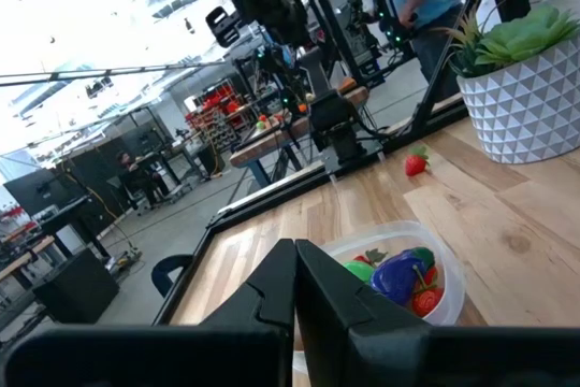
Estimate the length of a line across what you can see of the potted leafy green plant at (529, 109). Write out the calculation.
Physical span ≈ 17.5 cm
Opposite edges: (511, 21), (539, 159)
Span in the image = sqrt((539 - 511)^2 + (159 - 21)^2) = 141 px
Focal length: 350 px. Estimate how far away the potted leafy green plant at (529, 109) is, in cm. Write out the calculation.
Depth = focal length * physical span / span in the image = 350 * 17.5 / 141 = 43.4 cm
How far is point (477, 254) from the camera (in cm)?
34.4
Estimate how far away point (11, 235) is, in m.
3.85
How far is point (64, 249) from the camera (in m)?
4.11
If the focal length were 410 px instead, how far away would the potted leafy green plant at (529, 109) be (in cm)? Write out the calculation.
Depth = focal length * physical span / span in the image = 410 * 17.5 / 141 = 50.9 cm
